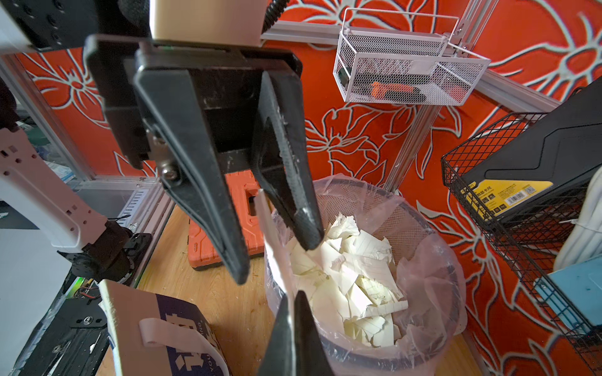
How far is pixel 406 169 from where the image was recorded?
70.7 cm

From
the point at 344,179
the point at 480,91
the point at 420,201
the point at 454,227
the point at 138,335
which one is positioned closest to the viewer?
the point at 138,335

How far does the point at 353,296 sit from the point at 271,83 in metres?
0.282

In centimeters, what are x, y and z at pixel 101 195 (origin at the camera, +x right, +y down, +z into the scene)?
(-58.2, 3.4, 63.6)

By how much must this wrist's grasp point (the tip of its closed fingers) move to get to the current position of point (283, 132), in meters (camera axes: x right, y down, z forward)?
(-0.006, -0.073, 0.003)

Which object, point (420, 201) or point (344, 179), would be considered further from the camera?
point (420, 201)

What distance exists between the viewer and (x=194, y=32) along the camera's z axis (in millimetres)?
96

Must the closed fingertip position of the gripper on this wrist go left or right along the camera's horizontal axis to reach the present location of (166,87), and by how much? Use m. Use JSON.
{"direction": "left", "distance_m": 0.050}

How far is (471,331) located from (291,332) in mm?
610

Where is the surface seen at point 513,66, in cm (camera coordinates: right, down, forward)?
(40.8, -20.3, 39.2)

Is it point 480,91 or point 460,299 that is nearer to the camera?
point 460,299

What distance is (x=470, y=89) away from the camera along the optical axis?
40.8 centimetres

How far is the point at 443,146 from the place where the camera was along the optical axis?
1.835 feet

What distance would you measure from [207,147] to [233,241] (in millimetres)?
35

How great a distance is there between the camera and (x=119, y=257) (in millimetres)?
445

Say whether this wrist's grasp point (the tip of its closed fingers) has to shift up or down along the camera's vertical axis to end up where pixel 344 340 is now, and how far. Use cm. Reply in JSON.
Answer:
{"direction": "down", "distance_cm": 8.6}

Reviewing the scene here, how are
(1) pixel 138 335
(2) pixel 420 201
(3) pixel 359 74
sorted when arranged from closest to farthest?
1. (1) pixel 138 335
2. (3) pixel 359 74
3. (2) pixel 420 201

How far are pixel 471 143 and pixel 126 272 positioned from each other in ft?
2.663

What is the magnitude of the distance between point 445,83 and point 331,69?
247mm

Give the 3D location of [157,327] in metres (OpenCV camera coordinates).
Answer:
(-0.156, 0.154, 0.241)

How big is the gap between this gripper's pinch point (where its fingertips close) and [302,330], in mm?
25

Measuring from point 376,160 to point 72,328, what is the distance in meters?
0.837

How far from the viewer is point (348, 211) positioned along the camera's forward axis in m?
0.378

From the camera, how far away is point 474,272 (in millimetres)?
463

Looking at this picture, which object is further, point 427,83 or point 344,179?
point 427,83

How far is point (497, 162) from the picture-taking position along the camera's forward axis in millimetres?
303

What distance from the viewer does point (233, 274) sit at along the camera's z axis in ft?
0.263
